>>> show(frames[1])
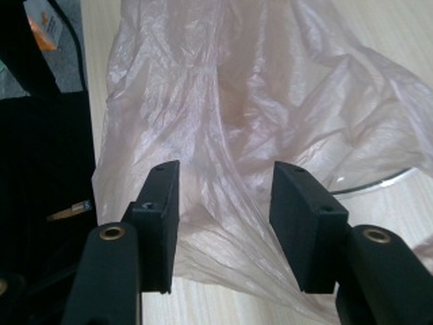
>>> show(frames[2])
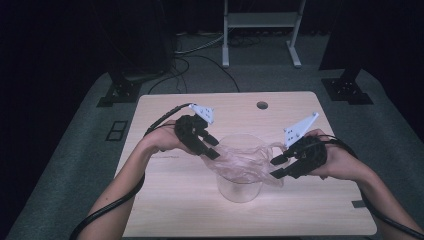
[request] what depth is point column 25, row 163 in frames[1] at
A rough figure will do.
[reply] About 36 cm.
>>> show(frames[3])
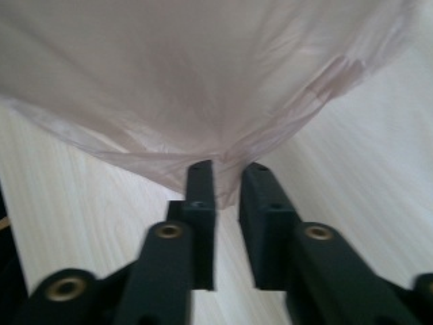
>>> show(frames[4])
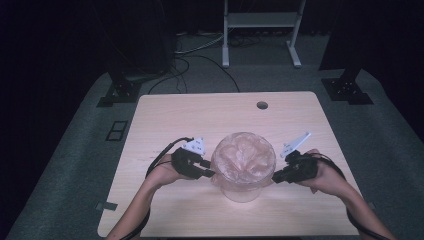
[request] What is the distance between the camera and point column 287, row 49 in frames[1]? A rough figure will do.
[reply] About 32 cm.
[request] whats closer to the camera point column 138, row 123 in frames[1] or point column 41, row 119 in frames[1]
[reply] Point column 138, row 123 in frames[1].
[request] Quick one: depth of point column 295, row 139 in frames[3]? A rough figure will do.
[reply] About 18 cm.
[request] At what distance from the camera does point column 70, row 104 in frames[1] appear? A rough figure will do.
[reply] About 43 cm.
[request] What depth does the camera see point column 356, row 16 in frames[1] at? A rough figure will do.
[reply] About 34 cm.
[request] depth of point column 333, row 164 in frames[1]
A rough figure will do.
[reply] About 28 cm.
